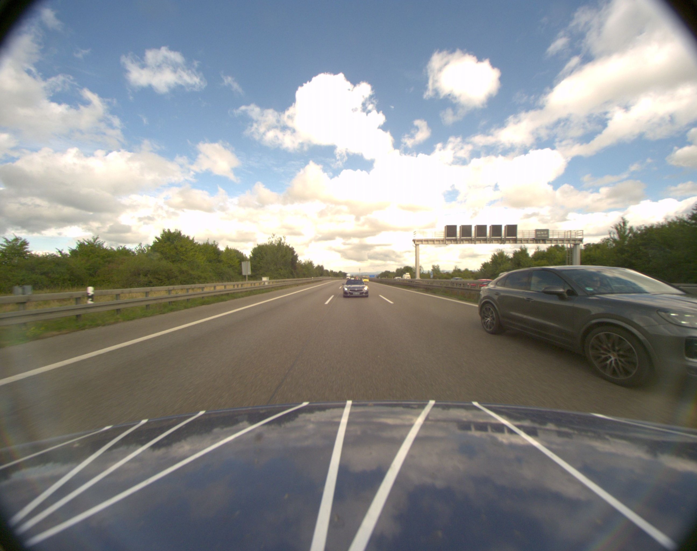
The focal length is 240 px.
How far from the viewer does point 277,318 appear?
9869mm

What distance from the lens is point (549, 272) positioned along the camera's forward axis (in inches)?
1650

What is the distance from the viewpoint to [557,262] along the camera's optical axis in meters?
44.5

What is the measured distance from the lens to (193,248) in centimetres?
3050

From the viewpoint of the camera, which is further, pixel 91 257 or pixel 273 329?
pixel 91 257

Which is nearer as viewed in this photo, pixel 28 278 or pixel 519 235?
pixel 28 278

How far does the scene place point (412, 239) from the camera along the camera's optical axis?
31643 mm

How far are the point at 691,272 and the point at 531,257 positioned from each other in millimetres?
23376

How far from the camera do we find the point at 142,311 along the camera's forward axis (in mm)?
10975

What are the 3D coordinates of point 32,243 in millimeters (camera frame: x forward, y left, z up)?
(24055, 31231, 3453)

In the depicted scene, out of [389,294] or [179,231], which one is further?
[179,231]

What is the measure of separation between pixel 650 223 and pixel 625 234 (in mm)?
2505

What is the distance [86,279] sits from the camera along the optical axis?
26935mm

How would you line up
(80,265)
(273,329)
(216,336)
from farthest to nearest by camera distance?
(80,265) → (273,329) → (216,336)

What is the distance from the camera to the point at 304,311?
1157 centimetres

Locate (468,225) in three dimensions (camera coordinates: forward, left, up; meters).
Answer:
(30.53, -14.72, 6.61)

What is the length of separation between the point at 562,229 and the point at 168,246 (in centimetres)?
4724

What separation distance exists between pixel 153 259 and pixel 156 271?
149cm

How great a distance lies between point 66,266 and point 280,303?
26983 millimetres

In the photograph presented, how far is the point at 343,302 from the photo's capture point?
15508 millimetres

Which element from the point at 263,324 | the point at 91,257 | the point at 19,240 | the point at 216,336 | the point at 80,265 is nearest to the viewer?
the point at 216,336

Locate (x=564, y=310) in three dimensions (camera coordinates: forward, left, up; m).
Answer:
(5.08, -4.46, -0.66)

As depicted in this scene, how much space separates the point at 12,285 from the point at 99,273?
7202mm
